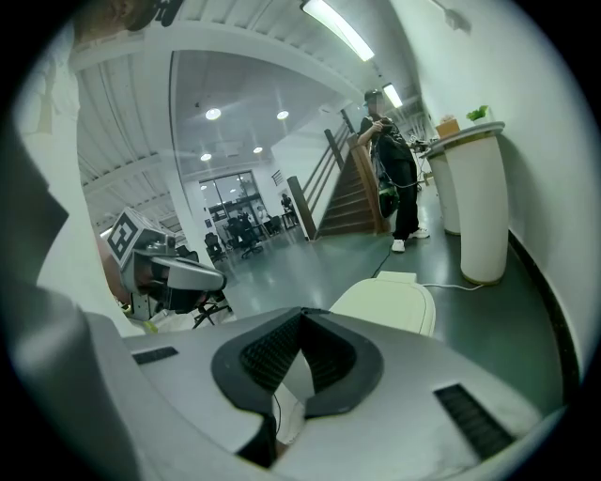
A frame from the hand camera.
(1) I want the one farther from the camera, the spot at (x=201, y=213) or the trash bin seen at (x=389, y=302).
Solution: The spot at (x=201, y=213) is the farther one.
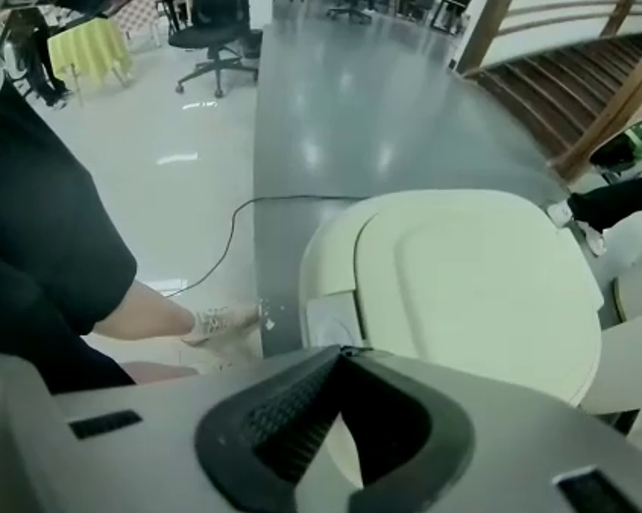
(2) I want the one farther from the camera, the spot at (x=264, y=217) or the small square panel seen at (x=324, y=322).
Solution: The spot at (x=264, y=217) is the farther one.
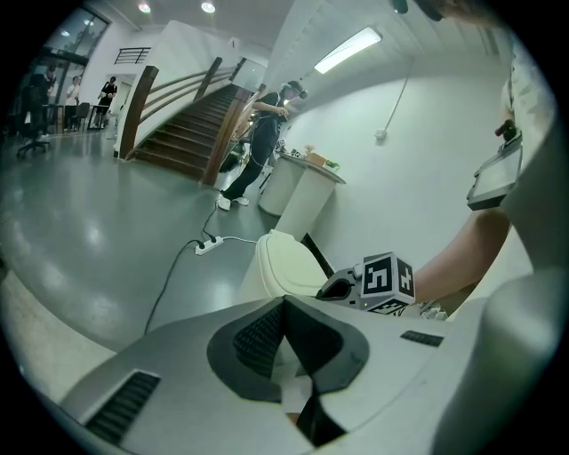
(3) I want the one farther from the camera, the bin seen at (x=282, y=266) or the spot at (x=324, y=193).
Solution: The spot at (x=324, y=193) is the farther one.
